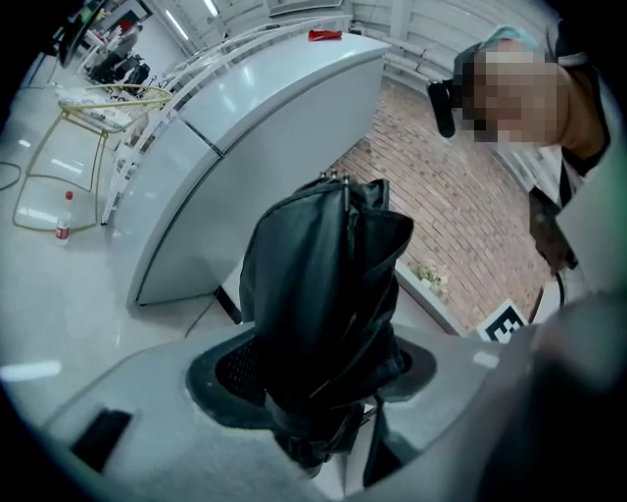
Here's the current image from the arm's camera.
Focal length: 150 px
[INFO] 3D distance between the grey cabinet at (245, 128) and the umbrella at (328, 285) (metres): 0.46
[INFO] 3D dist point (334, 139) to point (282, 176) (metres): 0.33
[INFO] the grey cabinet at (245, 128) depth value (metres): 0.32
